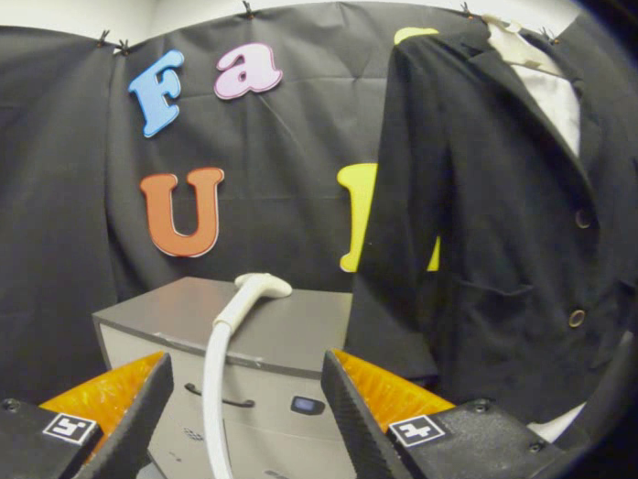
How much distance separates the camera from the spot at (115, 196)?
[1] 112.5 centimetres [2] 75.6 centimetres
[2]

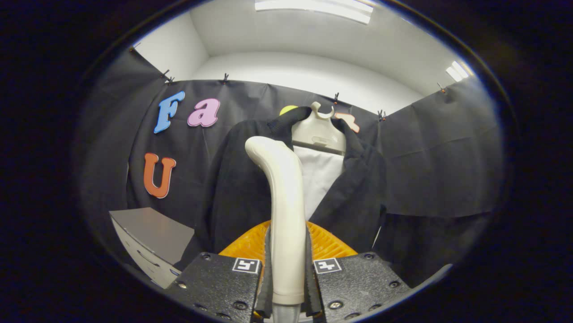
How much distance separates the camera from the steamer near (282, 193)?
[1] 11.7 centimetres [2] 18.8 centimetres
[1]

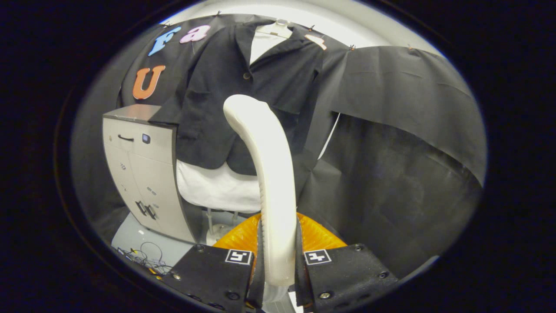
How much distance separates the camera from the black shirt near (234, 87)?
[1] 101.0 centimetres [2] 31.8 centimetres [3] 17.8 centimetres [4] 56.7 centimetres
[2]

